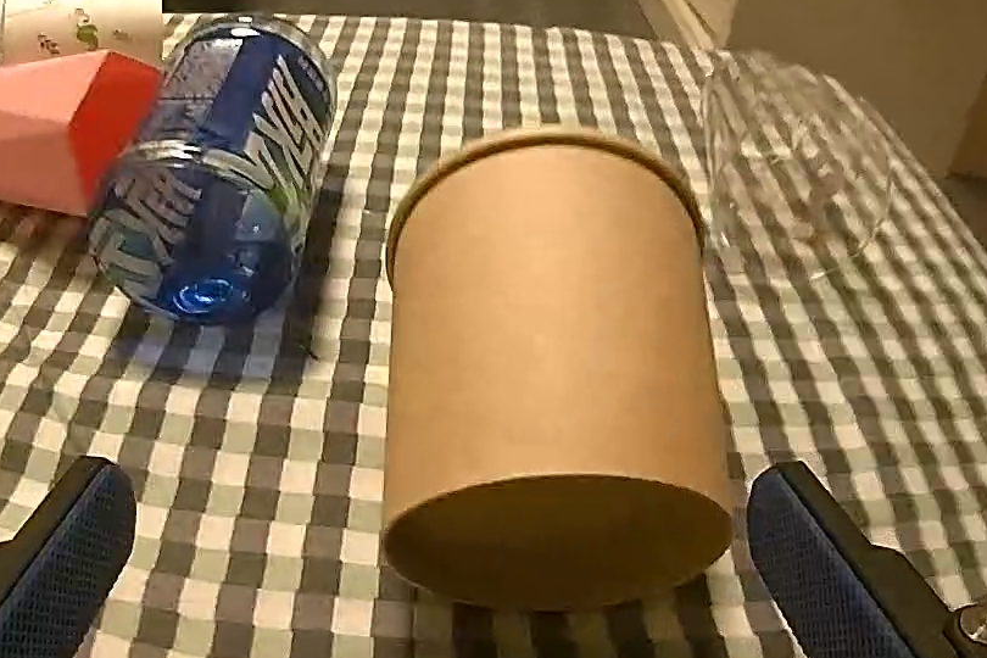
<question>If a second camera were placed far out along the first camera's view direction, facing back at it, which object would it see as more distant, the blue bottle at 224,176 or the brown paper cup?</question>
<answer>The brown paper cup</answer>
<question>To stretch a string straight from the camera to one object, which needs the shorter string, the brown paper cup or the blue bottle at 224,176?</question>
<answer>The brown paper cup</answer>
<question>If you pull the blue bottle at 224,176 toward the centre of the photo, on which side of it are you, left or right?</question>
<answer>Right</answer>
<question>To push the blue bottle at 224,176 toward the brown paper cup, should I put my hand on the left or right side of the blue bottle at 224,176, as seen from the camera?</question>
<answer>Left</answer>
